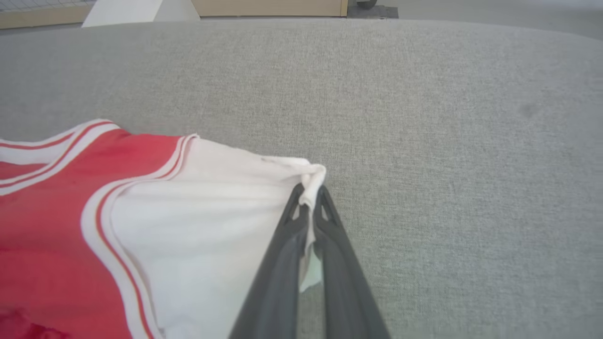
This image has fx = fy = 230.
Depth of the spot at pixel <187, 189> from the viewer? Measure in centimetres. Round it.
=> 15 centimetres
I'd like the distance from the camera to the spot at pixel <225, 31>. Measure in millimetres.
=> 227 millimetres
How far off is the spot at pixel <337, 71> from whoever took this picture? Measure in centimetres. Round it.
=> 20 centimetres
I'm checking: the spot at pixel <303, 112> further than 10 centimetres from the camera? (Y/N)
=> Y
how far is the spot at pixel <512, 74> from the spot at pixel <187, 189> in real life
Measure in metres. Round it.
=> 0.27 metres
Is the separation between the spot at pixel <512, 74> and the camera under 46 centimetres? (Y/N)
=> Y
